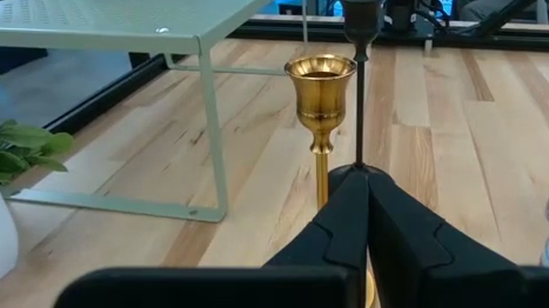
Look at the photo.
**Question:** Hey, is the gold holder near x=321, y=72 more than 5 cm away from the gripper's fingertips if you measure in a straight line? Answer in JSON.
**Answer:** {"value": true}

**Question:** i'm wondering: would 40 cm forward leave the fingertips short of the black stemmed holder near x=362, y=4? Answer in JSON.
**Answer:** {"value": false}

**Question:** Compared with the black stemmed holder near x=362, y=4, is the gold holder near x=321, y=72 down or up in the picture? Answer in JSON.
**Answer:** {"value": "down"}

